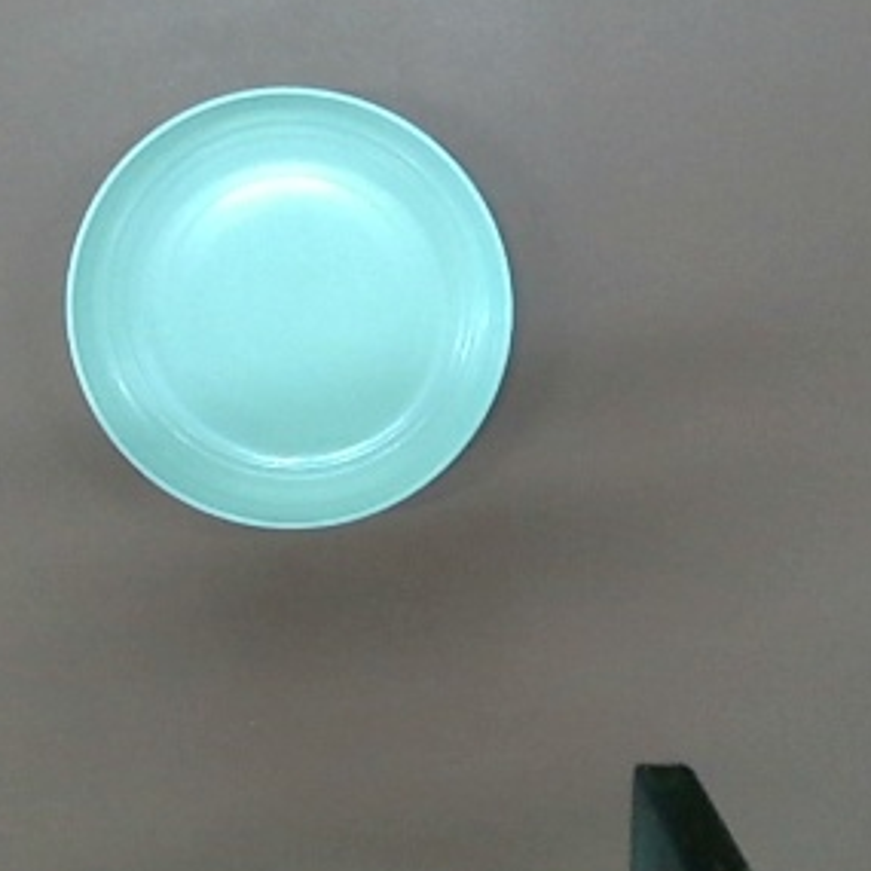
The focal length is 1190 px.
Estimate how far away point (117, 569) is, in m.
0.570
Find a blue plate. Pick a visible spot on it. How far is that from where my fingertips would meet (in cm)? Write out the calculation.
Where the fingertips would meet: at (286, 791), depth ≈ 16.4 cm
Blue plate: at (285, 282), depth ≈ 54.2 cm
Forward = object depth − fingertip depth = 54.2 − 16.4 = 37.8 cm
Right of the fingertips ≈ -2.4 cm
Down from the fingertips ≈ -9.0 cm
Straight-line distance = √(forward² + right² + down²) = √(37.8² + (-2.4)² + (-9.0)²) = 38.9 cm
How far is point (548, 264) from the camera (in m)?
0.547
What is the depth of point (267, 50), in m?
0.533
